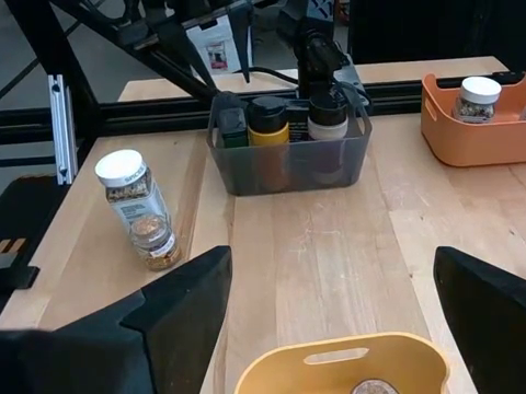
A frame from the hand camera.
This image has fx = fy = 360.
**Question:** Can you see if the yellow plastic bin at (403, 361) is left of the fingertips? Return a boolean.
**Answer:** False

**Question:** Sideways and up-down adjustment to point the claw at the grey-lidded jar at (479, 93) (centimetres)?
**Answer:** right: 20.2 / up: 2.5

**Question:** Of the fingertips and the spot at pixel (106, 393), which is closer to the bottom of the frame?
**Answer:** The spot at pixel (106, 393)

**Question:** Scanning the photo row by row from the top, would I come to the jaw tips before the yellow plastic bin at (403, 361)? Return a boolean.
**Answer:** True

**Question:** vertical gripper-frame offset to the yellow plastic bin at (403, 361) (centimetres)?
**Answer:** down: 14.6

